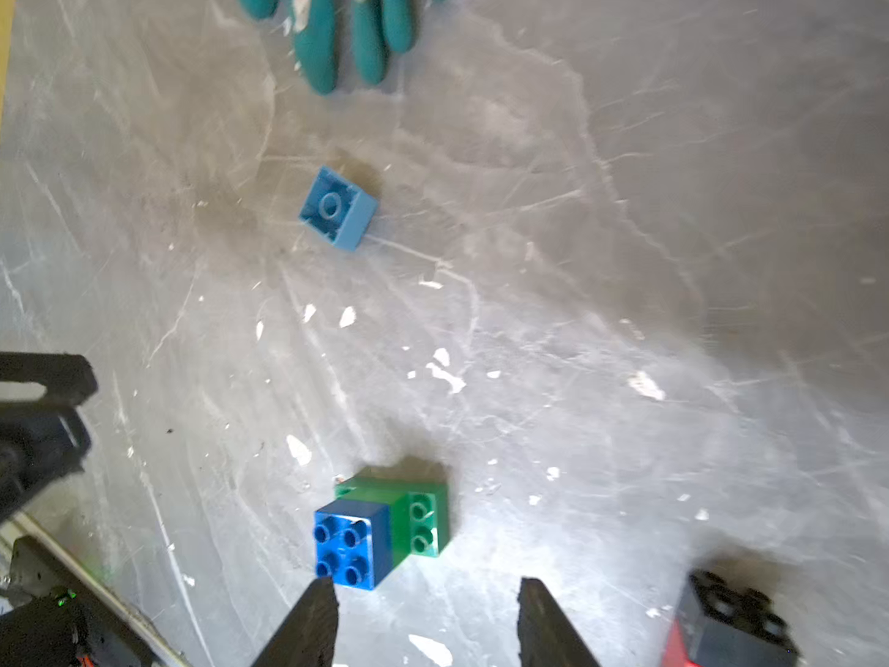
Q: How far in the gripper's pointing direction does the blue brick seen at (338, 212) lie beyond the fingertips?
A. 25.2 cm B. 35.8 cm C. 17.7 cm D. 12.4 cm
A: C. 17.7 cm
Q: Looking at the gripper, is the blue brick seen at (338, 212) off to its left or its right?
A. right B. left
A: B. left
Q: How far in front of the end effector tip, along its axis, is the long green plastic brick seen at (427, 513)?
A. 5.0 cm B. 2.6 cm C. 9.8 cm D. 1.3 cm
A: C. 9.8 cm
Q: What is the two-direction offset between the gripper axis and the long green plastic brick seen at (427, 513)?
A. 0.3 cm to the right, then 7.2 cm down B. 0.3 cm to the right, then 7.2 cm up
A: A. 0.3 cm to the right, then 7.2 cm down
